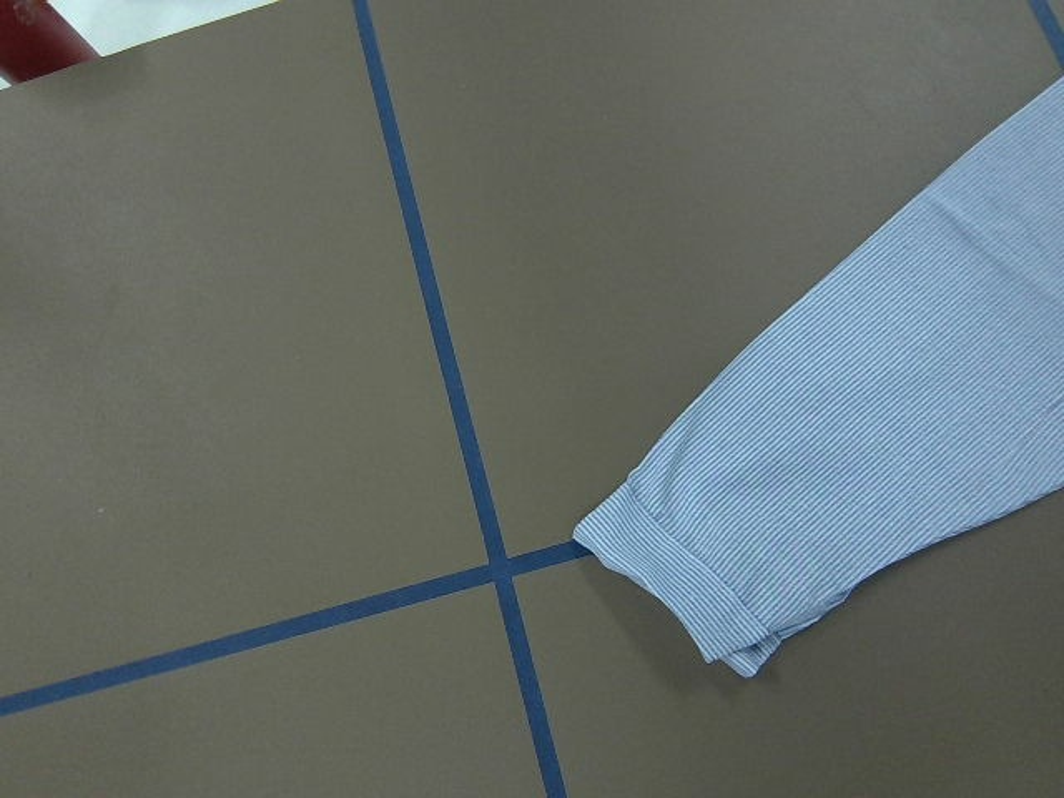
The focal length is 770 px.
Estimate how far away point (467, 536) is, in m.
0.427
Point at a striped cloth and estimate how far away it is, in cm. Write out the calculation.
Position in the image: (888, 419)
Opposite edges: (806, 295), (1000, 514)
Size in pixels = √((1000 - 806)² + (514 - 295)²) = 293 px
Real size ≈ 15.2 cm
Depth = focal length · real size / size in pixels = 770 · 15.2 / 293 = 39.9 cm
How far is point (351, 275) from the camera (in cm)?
46.8
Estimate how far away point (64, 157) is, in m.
0.506
